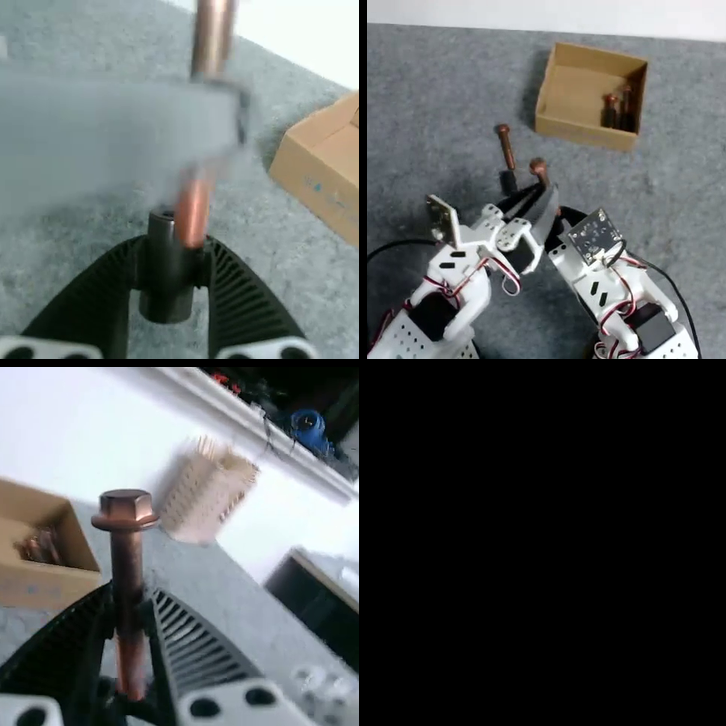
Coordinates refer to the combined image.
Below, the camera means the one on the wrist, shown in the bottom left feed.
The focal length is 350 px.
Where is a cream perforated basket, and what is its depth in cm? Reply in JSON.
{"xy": [206, 498], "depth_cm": 57.1}
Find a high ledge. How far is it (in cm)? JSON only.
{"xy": [241, 413], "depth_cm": 54.5}
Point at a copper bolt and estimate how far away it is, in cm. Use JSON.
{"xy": [127, 572], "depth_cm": 11.8}
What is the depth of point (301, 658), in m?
0.50
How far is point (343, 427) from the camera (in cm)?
89.4
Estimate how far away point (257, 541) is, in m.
0.84
